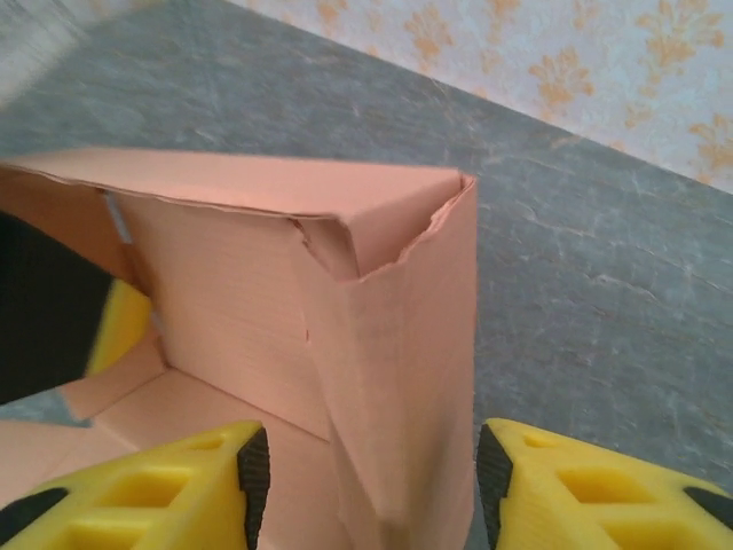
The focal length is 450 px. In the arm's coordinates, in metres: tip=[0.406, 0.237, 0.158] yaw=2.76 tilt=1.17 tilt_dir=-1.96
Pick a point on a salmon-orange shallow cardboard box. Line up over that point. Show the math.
Salmon-orange shallow cardboard box: pixel (245, 241)
Going straight down, the gripper lands at: (372, 439)
Gap right in the image: about -0.037 m
Gap up in the image: about 0.058 m
Image right, in the arm's axes = (cos(yaw), sin(yaw)) = (cos(2.76), sin(2.76)) = (-0.928, 0.372)
Image up, in the arm's axes = (-sin(yaw), cos(yaw)) = (-0.372, -0.928)
Move = gap right * image right + gap up * image up = -0.037 * (-0.928, 0.372) + 0.058 * (-0.372, -0.928) = (0.013, -0.068) m
Target = tip + move = (0.406, 0.237) + (0.013, -0.068) = (0.419, 0.169) m
Distance to move = sqrt(0.013^2 + (-0.068)^2) = 0.069 m
Lined up already (within 0.02 m)? 0.069 >= 0.02, so no
